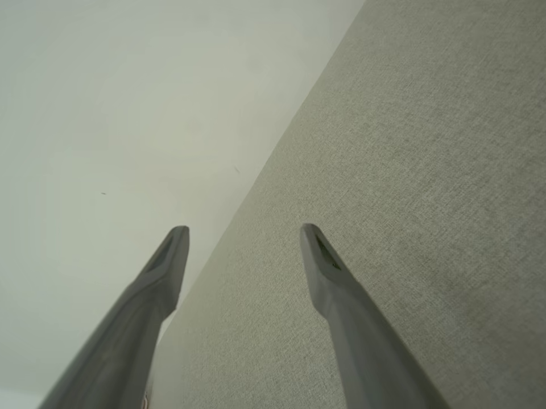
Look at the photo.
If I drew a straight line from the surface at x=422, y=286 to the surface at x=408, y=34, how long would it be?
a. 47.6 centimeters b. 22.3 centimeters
b.
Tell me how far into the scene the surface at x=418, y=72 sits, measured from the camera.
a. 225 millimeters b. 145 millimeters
a.
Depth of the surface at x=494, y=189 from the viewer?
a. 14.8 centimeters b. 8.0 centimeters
a.
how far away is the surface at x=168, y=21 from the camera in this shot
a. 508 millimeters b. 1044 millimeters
a.
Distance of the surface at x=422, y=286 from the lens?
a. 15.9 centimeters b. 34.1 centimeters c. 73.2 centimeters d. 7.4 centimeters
a.
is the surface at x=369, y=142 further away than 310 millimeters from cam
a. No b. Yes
a.
